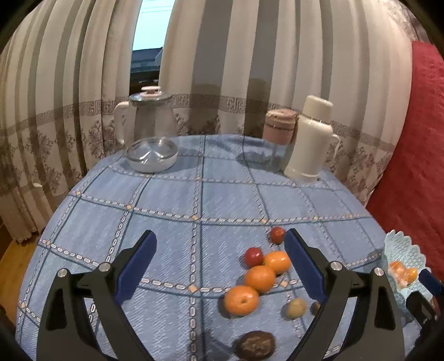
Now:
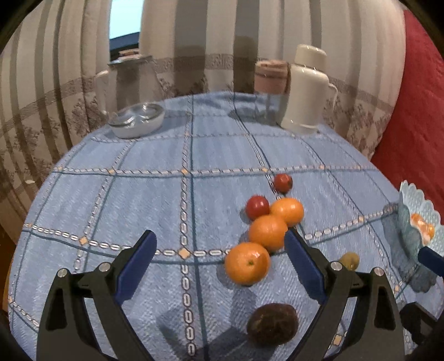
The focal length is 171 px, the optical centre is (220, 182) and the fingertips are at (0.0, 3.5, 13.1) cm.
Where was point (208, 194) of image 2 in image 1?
[214, 241]
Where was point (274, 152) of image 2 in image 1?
[274, 203]
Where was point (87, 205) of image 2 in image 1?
[107, 236]
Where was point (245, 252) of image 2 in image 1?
[240, 292]
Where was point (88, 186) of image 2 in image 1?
[106, 217]
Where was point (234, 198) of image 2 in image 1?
[235, 246]
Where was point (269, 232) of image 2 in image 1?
[260, 279]
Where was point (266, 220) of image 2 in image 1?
[259, 269]
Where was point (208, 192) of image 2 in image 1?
[214, 238]
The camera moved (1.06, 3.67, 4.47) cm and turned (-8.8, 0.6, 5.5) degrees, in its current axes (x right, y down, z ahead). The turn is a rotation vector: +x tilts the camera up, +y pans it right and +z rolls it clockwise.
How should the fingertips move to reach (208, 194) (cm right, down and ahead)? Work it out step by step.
Match in image 1: (214, 241)
Lens distortion: too large to triangulate
Depth ≈ 22.4 cm
Right of the camera = (x − centre x) × depth ÷ focal length = (208 − 220) × 22.4 ÷ 171 = -1.6 cm
Down from the camera = (y − centre y) × depth ÷ focal length = (194 − 182) × 22.4 ÷ 171 = 1.6 cm
Offset = (right, down, depth) − fingertips = (-1.6, 1.6, 22.4) − (0.0, 3.5, 13.1) = (-1.6, -1.9, 9.3) cm
Between the fingers? no
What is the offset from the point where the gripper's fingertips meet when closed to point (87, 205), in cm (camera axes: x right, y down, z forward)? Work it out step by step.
Match in image 1: (107, 236)
Lens distortion: too large to triangulate
Depth ≈ 18.4 cm
Right of the camera ≈ -18.5 cm
Down from the camera ≈ 3.2 cm
Offset = (right, down, depth) − fingertips = (-18.5, 3.2, 18.4) − (0.0, 3.5, 13.1) = (-18.5, -0.3, 5.3) cm
Between the fingers? no
